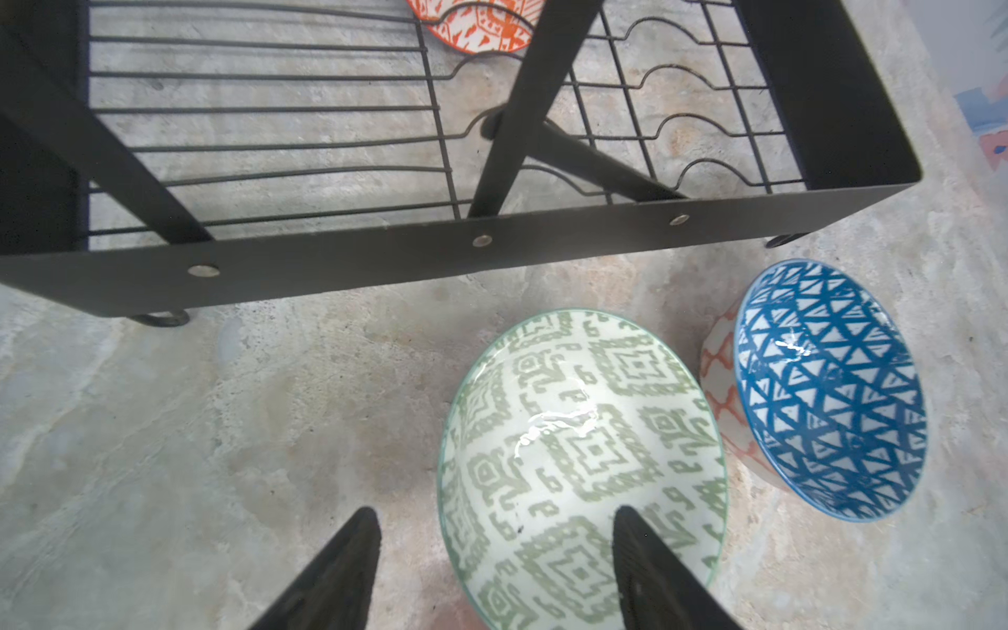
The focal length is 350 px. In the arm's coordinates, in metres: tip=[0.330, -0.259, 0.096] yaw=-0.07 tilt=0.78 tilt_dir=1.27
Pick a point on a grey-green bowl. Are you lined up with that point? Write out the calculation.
Grey-green bowl: pixel (583, 453)
Going straight down, the gripper lands at: (466, 499)
Gap right in the picture ≈ 0.066 m
Gap up in the picture ≈ 0.013 m
Picture right, in the arm's axes = (cos(yaw), sin(yaw)) = (cos(-0.07), sin(-0.07)) = (0.998, -0.070)
Picture up, in the arm's axes = (-sin(yaw), cos(yaw)) = (0.070, 0.998)
Move = gap right × picture right + gap up × picture up = 0.066 × (0.998, -0.070) + 0.013 × (0.070, 0.998) = (0.067, 0.008) m
Target = tip + move = (0.330, -0.259) + (0.067, 0.008) = (0.397, -0.251) m
Length of the move = √(0.067² + 0.008²) = 0.067 m
Lined up (within 0.02 m)? 0.067 ≥ 0.02, so no
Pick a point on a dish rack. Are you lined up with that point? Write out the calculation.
Dish rack: pixel (337, 261)
Going straight down, the gripper lands at: (466, 499)
Gap right in the picture ≈ -0.053 m
Gap up in the picture ≈ 0.080 m
Picture right, in the arm's axes = (cos(yaw), sin(yaw)) = (cos(-0.07), sin(-0.07)) = (0.998, -0.070)
Picture up, in the arm's axes = (-sin(yaw), cos(yaw)) = (0.070, 0.998)
Move = gap right × picture right + gap up × picture up = -0.053 × (0.998, -0.070) + 0.080 × (0.070, 0.998) = (-0.047, 0.084) m
Target = tip + move = (0.330, -0.259) + (-0.047, 0.084) = (0.283, -0.175) m
Length of the move = √((-0.047)² + 0.084²) = 0.096 m
Lined up (within 0.02 m)? 0.096 ≥ 0.02, so no
